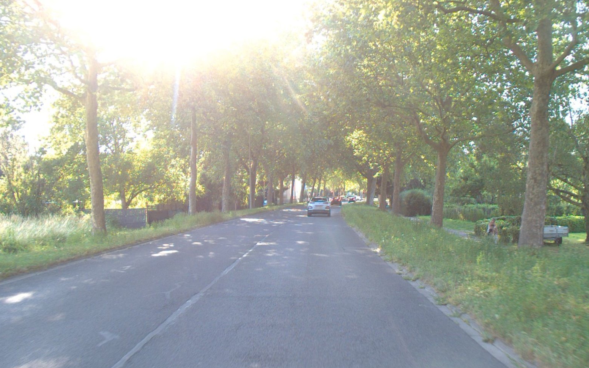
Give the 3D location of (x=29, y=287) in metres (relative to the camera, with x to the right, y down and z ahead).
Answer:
(-4.48, 1.68, 10.55)

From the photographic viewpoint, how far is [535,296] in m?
7.21

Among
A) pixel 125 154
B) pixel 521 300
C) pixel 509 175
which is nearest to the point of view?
pixel 521 300

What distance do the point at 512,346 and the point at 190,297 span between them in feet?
16.8

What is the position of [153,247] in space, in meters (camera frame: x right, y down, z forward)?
(-4.32, 1.84, 18.90)

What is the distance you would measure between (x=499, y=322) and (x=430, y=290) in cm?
338

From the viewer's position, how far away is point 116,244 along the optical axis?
18.3 m

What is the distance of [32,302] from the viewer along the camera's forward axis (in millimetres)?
9202

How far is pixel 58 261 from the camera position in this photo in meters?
13.8

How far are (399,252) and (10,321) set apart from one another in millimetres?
9073

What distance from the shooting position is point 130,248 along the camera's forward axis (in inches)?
712

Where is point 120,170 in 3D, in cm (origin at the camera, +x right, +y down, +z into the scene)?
(-1433, -104, 5105)

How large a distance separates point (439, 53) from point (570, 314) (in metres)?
14.9

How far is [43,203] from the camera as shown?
51399mm

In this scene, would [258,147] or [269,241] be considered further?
[258,147]

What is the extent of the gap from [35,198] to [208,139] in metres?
15.6

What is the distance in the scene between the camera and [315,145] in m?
78.1

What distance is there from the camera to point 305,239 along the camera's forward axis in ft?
73.7

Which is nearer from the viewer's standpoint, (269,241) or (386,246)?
(386,246)

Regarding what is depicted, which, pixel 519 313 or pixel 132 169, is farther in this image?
pixel 132 169

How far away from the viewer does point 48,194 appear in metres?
51.4

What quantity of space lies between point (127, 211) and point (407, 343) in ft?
163

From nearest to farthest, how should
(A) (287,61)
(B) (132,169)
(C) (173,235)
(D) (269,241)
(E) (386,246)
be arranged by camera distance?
(E) (386,246) < (D) (269,241) < (C) (173,235) < (A) (287,61) < (B) (132,169)
